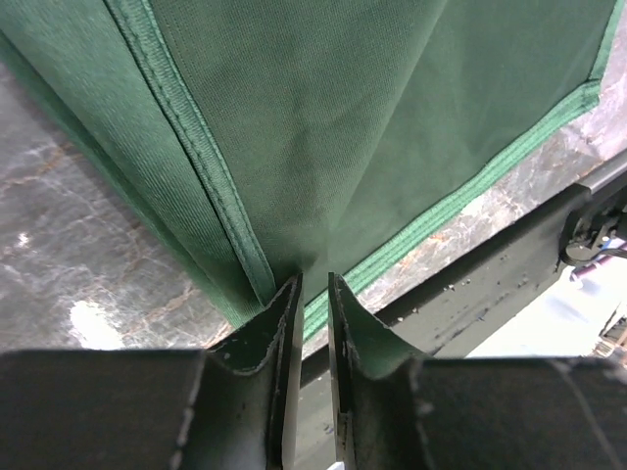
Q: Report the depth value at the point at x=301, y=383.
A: 20.5cm
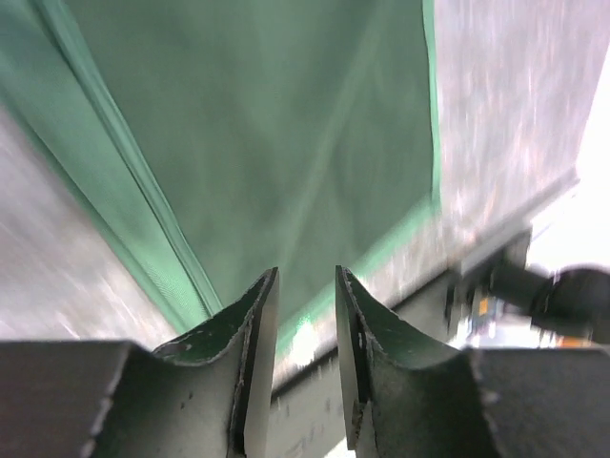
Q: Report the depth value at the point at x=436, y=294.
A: 40.1cm
